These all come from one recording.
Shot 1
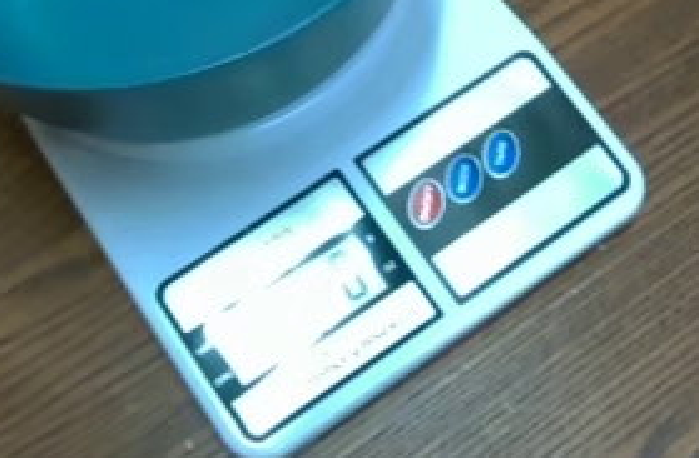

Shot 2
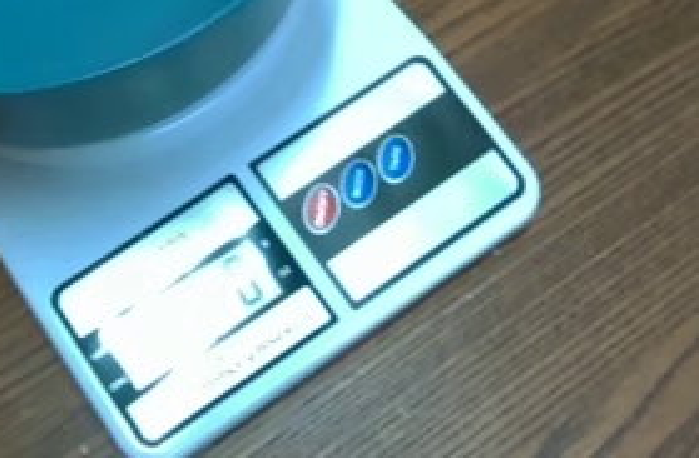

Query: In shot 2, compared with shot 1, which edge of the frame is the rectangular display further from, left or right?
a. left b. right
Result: b
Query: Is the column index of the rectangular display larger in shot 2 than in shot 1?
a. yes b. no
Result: b
